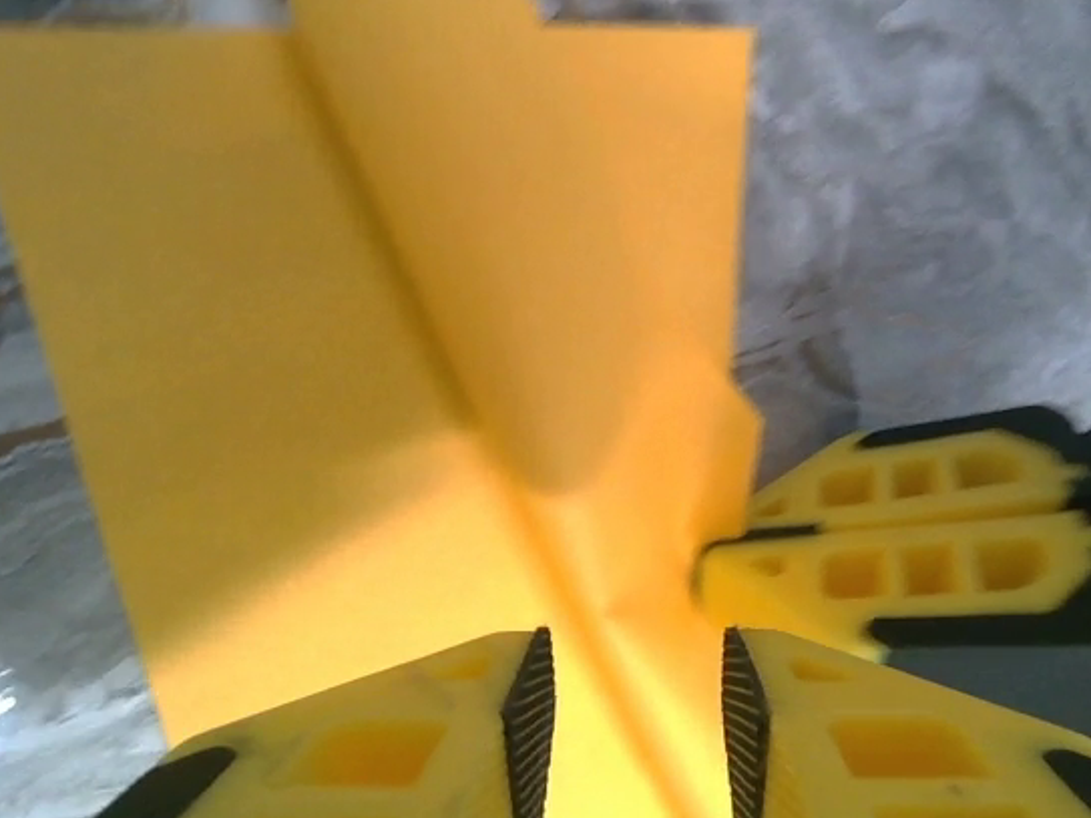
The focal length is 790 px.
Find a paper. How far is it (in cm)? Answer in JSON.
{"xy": [378, 272], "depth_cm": 9.8}
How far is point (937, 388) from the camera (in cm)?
19.1
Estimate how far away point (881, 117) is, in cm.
15.0
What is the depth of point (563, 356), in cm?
11.4
